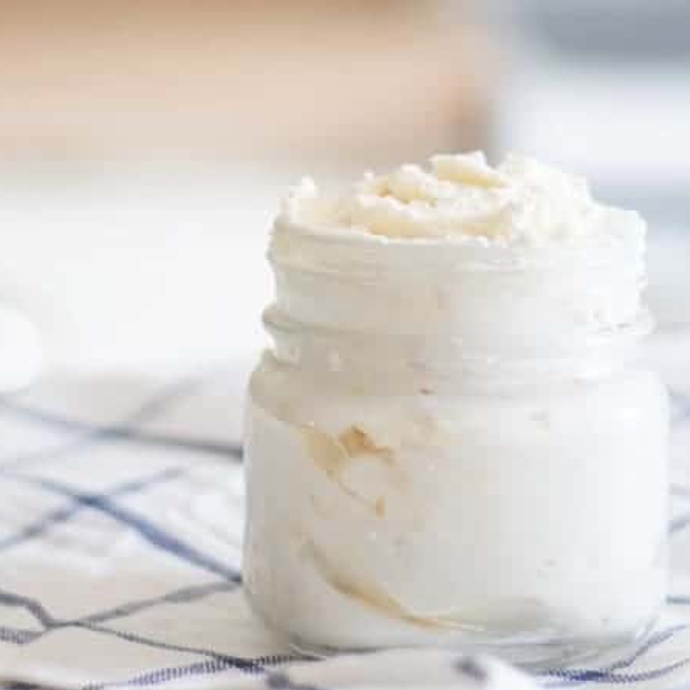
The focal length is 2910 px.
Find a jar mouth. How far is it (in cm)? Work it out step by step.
Pixel: (444, 251)
Edges: (268, 254), (642, 251)
Span in the image = sqrt((642 - 268)^2 + (254 - 251)^2) = 374 px
Actual span ≈ 5.9 cm
Depth = focal length * actual span / span in the image = 2910 * 5.9 / 374 = 45.9 cm
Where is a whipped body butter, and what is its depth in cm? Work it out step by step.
Pixel: (457, 418)
Edges: (452, 158), (461, 645)
Span in the image = sqrt((461 - 452)^2 + (645 - 158)^2) = 487 px
Actual span ≈ 7.8 cm
Depth = focal length * actual span / span in the image = 2910 * 7.8 / 487 = 46.6 cm
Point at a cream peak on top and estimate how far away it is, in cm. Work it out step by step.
Pixel: (463, 204)
Edges: (283, 201), (636, 214)
Span in the image = sqrt((636 - 283)^2 + (214 - 201)^2) = 353 px
Actual span ≈ 5.7 cm
Depth = focal length * actual span / span in the image = 2910 * 5.7 / 353 = 47.0 cm
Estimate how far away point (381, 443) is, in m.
0.46
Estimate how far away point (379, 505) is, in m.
0.47
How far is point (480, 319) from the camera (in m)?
0.46
